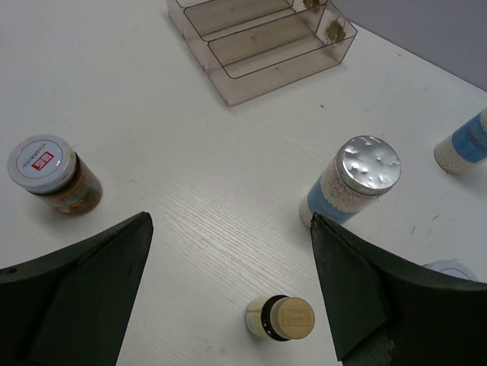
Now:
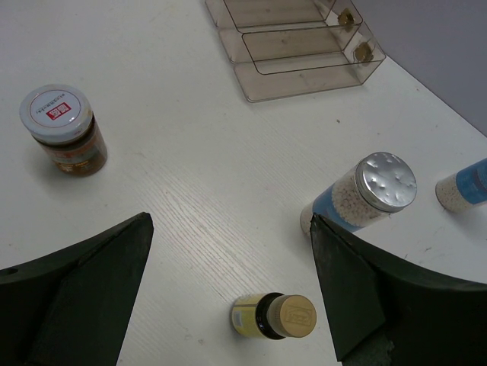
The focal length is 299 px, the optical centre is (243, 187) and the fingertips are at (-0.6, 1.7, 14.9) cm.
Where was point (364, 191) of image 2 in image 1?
[347, 179]
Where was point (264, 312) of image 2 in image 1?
[268, 316]
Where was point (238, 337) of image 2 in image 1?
[257, 340]
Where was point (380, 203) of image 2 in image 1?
[364, 188]
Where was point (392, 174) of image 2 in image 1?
[373, 156]
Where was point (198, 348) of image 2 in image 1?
[220, 358]
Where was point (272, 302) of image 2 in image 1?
[272, 306]
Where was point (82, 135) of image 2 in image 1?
[70, 178]
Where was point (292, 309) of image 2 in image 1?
[290, 312]
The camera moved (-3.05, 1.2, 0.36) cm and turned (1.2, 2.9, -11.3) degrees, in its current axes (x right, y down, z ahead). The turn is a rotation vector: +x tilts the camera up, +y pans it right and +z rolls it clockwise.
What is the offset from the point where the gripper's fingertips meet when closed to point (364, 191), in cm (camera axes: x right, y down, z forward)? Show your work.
Same point in image 1: (347, 179)
Lens distortion: small
Without the rotation = (347, 179) rotated by (-1.2, -2.9, 11.3) degrees = (329, 204)
Shift in x = 329 − 364 = -35 px
Pixels from centre = 329 − 243 = 86 px
Depth = (focal length × move right − pixels from centre × move ahead) / shift = (299 × (-3.05) − 86 × 0.36) / (-35) = (-911.95 − 30.96) / (-35) = -942.91 / (-35) = 26.9 cm
Right of the camera = (x − centre x) × depth / focal length = (364 − 243) × 26.9 / 299 = 10.9 cm
Down from the camera = (y − centre y) × depth / focal length = (191 − 187) × 26.9 / 299 = 0.4 cm
From the fingertips = (right, down, depth) − fingertips = (10.9, 0.4, 26.9) − (-0.6, 1.7, 14.9) = (11.5, -1.3, 12.0) cm
Would closing now pinch that exact spot? no
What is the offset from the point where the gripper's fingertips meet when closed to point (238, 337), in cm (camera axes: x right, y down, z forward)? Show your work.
Same point in image 1: (257, 340)
Lens distortion: small
Without the rotation = (257, 340) rotated by (-1.2, -2.9, 11.3) degrees = (211, 346)
Shift in x = 211 − 238 = -27 px
Pixels from centre = 211 − 243 = -32 px
Depth = (focal length × move right − pixels from centre × move ahead) / shift = (299 × (-3.05) − (-32) × 0.36) / (-27) = (-911.95 − (-11.52)) / (-27) = -900.43 / (-27) = 33.3 cm
Right of the camera = (x − centre x) × depth / focal length = (238 − 243) × 33.3 / 299 = -0.6 cm
Down from the camera = (y − centre y) × depth / focal length = (337 − 187) × 33.3 / 299 = 16.7 cm
From the fingertips = (right, down, depth) − fingertips = (-0.6, 16.7, 33.3) − (-0.6, 1.7, 14.9) = (0.0, 15.0, 18.4) cm
Would closing now pinch that exact spot? no
